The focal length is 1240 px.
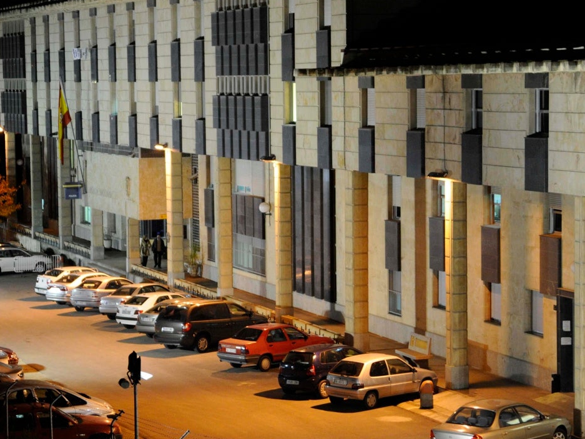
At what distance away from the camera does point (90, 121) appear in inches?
2437

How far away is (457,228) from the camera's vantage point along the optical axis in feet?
113

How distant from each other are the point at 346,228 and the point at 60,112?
27.5 meters

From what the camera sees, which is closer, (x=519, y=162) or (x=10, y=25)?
(x=519, y=162)

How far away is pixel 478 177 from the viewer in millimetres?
32574

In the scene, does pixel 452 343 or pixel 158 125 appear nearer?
pixel 452 343

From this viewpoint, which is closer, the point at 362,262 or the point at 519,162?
the point at 519,162

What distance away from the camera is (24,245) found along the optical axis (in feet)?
241

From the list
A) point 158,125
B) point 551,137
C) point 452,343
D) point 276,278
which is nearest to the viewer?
point 551,137

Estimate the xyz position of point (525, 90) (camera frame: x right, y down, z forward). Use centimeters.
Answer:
(573, -318, 3055)

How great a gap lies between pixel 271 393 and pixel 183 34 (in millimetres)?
20866

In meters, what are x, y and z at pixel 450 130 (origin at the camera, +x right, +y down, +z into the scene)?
(4.29, -2.43, 33.72)

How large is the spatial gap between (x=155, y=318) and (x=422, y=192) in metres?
10.4

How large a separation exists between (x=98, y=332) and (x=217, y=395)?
40.1ft

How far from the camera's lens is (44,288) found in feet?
175

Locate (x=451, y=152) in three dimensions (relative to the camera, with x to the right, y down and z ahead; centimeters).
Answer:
(433, -182, 3375)

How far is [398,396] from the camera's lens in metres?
33.8

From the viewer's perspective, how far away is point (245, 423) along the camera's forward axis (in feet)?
103

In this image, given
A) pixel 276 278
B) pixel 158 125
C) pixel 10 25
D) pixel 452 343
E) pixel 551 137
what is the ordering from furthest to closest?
pixel 10 25 → pixel 158 125 → pixel 276 278 → pixel 452 343 → pixel 551 137

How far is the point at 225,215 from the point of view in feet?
163

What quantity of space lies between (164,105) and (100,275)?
782 centimetres

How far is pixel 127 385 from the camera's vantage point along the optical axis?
24.5m

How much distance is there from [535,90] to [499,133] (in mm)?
1511
